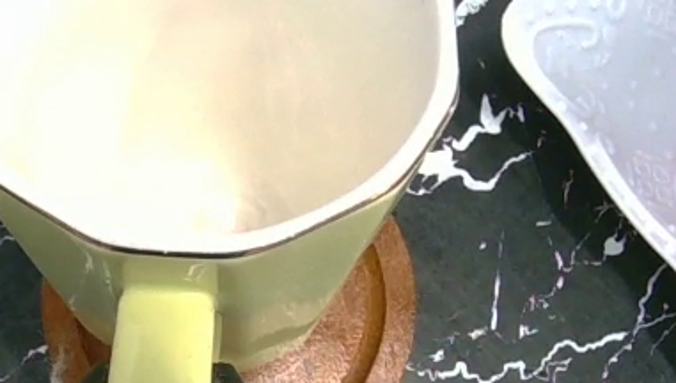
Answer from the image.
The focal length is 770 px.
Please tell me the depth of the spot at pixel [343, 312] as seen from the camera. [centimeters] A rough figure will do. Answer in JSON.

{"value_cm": 23}

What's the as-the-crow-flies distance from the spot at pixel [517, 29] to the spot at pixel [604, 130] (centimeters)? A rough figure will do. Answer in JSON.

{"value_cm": 4}

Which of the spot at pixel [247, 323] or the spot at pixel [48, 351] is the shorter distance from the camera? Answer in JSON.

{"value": "spot at pixel [247, 323]"}

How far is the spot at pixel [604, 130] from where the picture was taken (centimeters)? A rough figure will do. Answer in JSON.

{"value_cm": 27}

